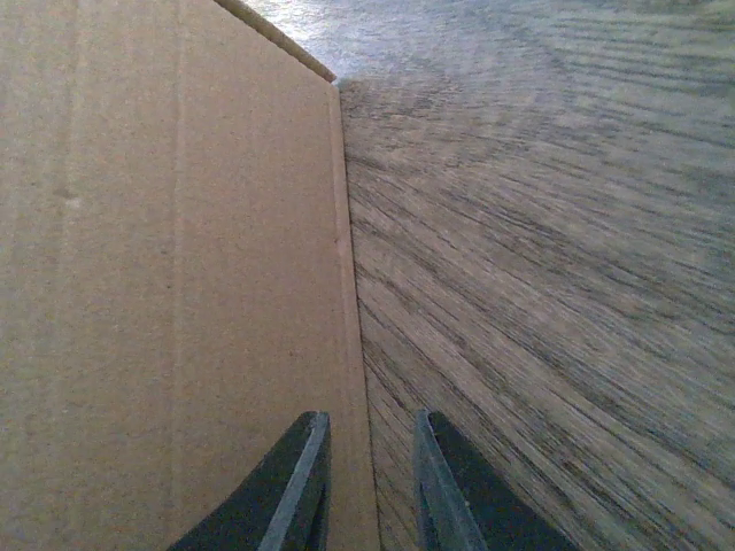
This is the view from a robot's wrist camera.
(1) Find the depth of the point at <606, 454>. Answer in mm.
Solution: Approx. 67 mm
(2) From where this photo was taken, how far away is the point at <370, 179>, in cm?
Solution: Approx. 12.8 cm
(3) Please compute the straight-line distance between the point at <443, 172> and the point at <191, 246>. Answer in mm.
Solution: Approx. 57 mm
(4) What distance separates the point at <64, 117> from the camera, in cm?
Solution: Approx. 6.8 cm
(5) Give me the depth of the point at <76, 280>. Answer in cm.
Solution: Approx. 6.4 cm
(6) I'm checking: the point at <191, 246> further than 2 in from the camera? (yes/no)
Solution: Yes
